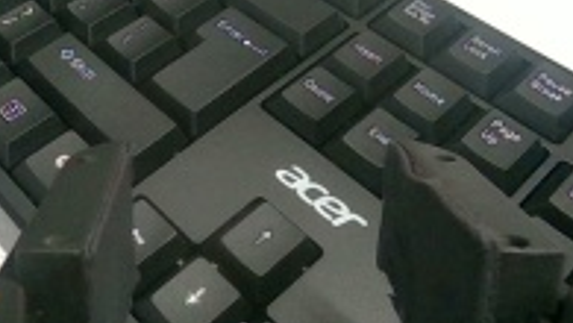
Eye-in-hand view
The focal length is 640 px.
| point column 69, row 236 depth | 7 cm |
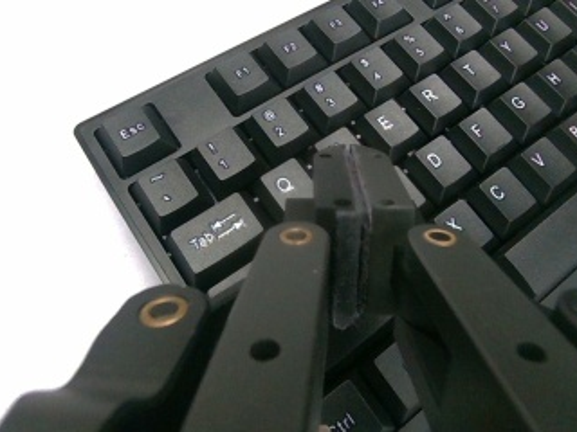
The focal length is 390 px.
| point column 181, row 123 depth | 12 cm |
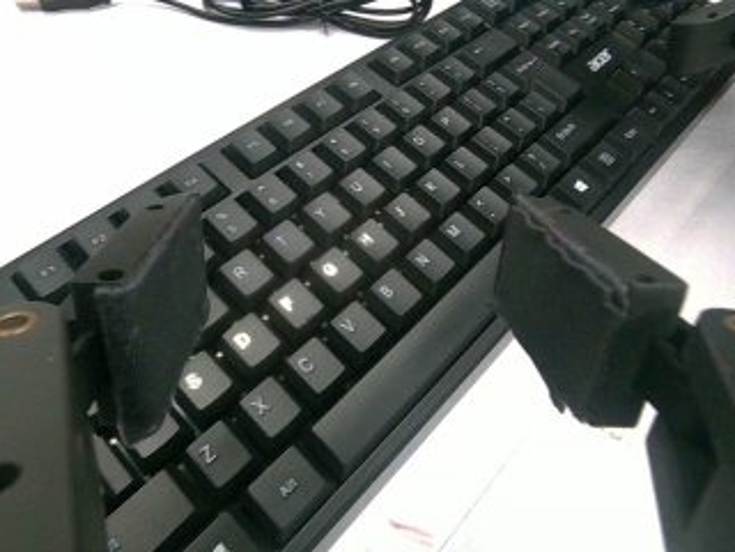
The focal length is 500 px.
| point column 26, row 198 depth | 18 cm |
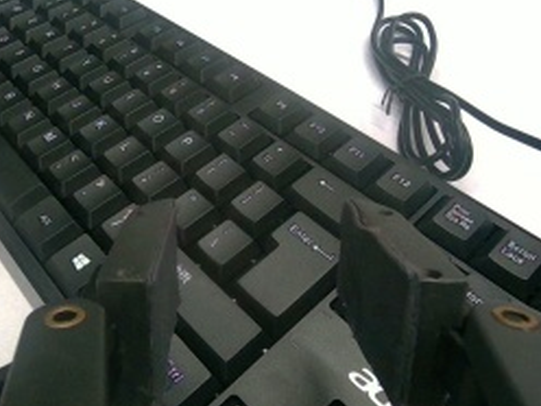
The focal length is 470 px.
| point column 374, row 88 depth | 24 cm |
